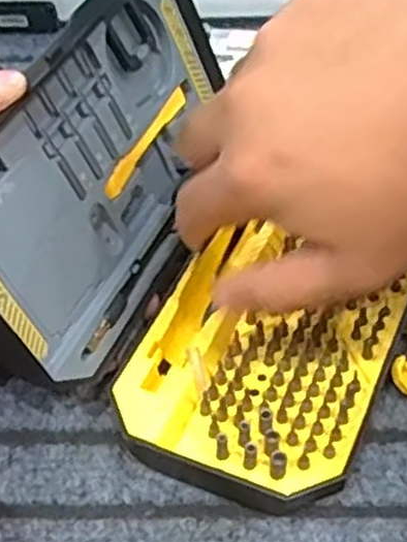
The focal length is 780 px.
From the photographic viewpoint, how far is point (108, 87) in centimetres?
34.5

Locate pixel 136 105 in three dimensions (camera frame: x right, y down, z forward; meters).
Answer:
(-0.030, -0.074, 0.363)

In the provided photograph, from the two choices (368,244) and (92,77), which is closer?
(368,244)

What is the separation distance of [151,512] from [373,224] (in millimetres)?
155

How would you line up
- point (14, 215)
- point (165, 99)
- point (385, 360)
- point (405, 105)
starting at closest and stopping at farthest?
1. point (405, 105)
2. point (14, 215)
3. point (385, 360)
4. point (165, 99)

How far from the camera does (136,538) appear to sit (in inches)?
12.08

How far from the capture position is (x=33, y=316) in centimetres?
30.9

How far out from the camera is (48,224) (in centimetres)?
31.7

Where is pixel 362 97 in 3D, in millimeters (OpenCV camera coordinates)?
(47, -51, 236)

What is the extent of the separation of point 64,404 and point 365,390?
135mm

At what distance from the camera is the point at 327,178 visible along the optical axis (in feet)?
0.79

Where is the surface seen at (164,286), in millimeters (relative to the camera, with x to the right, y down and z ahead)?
(-18, 8, 364)

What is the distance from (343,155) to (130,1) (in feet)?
0.54

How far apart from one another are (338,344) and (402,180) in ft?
0.41

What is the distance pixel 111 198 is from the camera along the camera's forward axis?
345 millimetres

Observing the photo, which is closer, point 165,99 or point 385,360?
point 385,360

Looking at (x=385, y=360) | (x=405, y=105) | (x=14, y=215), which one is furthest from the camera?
(x=385, y=360)

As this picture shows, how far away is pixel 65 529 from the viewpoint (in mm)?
311

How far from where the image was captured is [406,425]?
33.6 centimetres

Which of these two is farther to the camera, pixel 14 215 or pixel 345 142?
pixel 14 215

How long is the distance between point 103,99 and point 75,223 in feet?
0.18

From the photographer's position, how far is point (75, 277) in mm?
330

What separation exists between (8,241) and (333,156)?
5.13 inches
